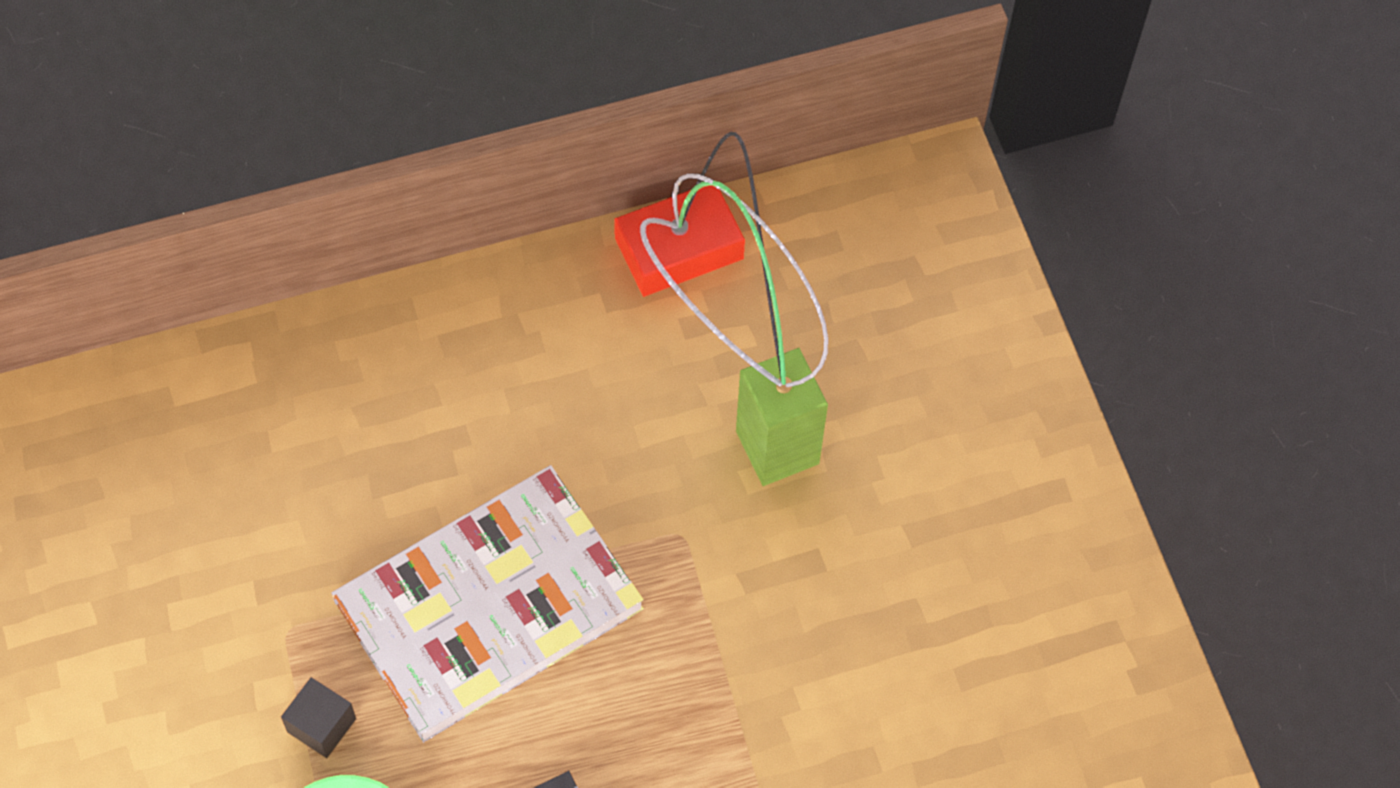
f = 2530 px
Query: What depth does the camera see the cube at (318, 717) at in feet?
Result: 8
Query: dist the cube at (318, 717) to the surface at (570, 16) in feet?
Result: 6
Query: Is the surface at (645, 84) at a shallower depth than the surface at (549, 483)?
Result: No
